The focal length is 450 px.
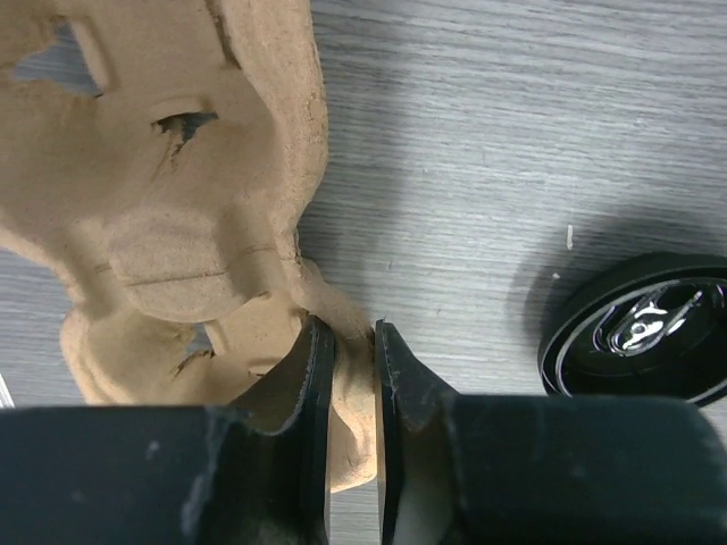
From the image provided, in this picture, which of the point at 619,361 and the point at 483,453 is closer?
the point at 483,453

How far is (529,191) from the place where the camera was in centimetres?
16.2

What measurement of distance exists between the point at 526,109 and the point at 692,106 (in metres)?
0.055

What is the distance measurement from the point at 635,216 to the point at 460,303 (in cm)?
7.4

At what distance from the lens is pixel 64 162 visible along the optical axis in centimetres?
12.6

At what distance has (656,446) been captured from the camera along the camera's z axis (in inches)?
1.27

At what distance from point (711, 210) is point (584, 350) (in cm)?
7.1

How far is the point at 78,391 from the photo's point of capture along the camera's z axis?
216mm

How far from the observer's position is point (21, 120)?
0.385ft

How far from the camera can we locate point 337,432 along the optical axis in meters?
0.155

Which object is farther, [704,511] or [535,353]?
[535,353]

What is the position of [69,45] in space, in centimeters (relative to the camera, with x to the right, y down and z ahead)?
(-9.1, -7.1, 13.6)

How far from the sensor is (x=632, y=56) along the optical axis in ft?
0.452

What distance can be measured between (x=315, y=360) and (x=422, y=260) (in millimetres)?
84

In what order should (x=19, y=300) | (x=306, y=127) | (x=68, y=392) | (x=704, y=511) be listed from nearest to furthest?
(x=704, y=511) → (x=306, y=127) → (x=19, y=300) → (x=68, y=392)

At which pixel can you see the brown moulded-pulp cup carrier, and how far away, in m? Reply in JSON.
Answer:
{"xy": [182, 227], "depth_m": 0.116}

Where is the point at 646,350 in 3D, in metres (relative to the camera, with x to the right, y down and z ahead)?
(0.124, 0.033, 0.193)

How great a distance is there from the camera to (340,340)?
13.1 cm
